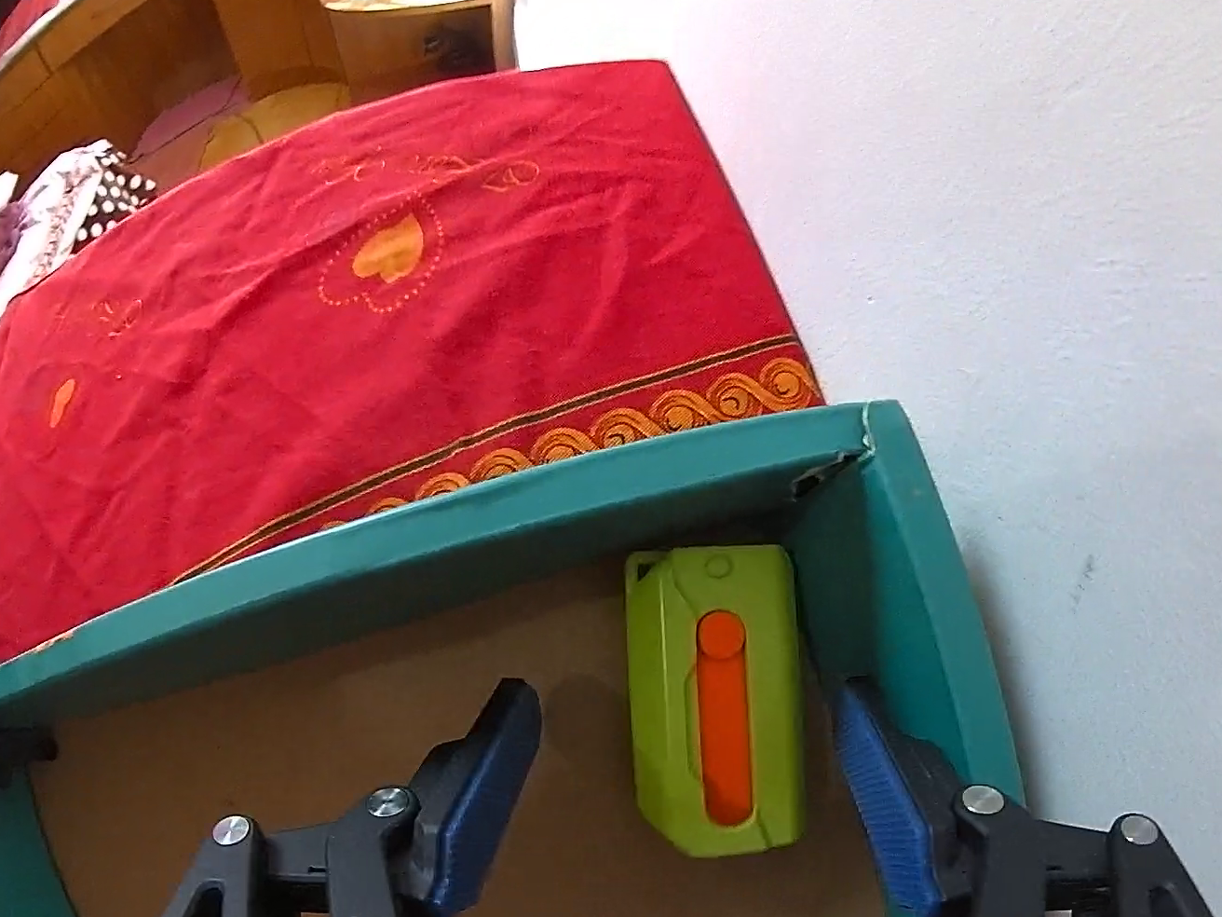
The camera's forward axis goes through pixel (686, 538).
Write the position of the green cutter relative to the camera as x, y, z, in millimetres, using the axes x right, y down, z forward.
(6, 35, 114)
